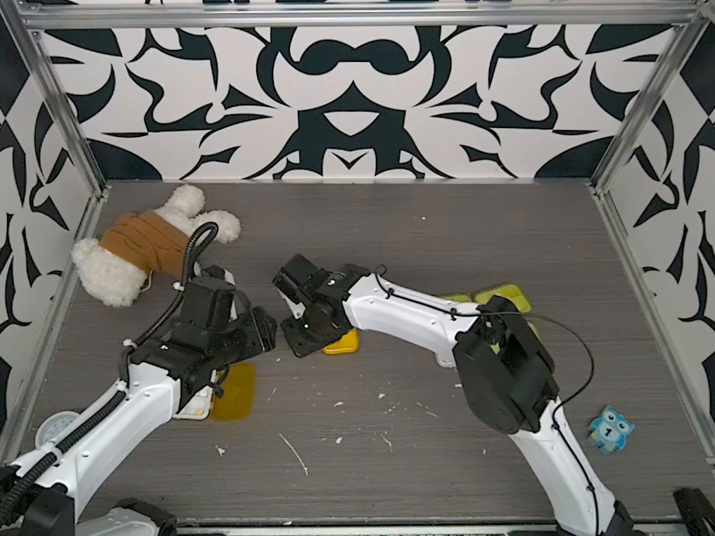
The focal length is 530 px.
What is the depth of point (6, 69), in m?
0.99
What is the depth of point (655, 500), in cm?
81.6
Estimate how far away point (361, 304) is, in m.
0.68
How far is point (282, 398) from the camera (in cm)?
91.2
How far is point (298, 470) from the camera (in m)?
0.84
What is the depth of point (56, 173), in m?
1.11
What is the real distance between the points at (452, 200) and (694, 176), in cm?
47.6
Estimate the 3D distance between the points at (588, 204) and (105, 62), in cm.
108.4
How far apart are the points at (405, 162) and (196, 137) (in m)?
0.48
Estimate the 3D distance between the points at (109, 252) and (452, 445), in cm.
69.1
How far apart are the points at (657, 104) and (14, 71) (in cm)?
125.7
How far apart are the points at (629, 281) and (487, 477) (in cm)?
53.7
